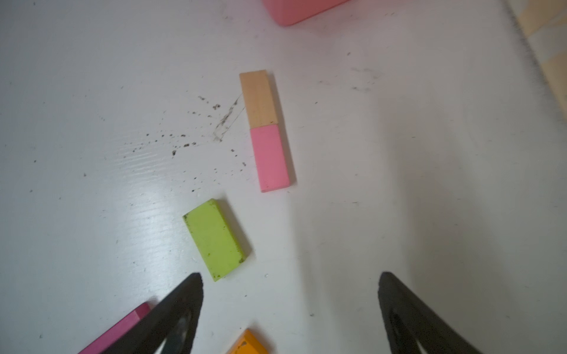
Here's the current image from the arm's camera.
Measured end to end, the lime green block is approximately 6 cm.
